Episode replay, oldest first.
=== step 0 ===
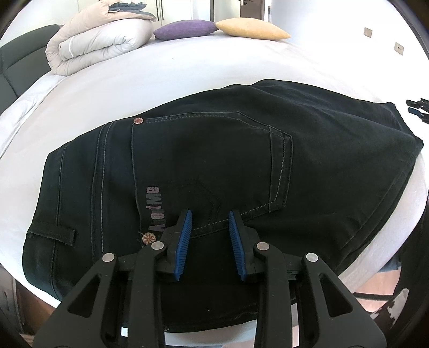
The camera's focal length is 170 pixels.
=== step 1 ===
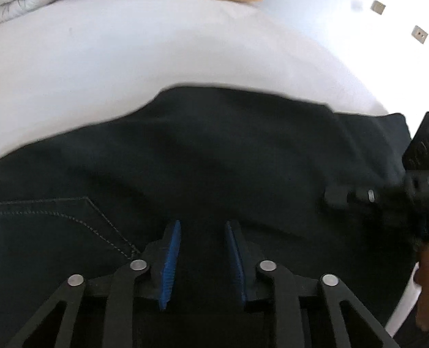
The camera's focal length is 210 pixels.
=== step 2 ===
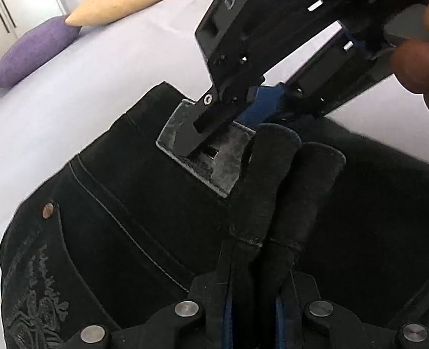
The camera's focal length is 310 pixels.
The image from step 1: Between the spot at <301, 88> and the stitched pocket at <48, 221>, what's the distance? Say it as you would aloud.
fourteen inches

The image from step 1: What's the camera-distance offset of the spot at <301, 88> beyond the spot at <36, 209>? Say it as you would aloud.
eight inches

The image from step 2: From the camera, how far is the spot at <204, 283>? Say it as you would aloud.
four inches

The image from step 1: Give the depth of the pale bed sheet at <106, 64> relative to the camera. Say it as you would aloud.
nine inches

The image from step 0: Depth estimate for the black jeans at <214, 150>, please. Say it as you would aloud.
six inches

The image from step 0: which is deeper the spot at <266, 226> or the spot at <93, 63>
the spot at <93, 63>

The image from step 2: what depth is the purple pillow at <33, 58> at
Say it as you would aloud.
thirty-eight inches

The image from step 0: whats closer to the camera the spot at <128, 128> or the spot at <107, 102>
the spot at <128, 128>

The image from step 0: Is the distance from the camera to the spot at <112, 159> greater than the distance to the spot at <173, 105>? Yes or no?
no

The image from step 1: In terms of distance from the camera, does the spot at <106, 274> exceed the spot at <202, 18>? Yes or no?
no

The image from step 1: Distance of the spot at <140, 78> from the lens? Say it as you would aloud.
nine inches

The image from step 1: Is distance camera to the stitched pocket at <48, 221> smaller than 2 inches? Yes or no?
no

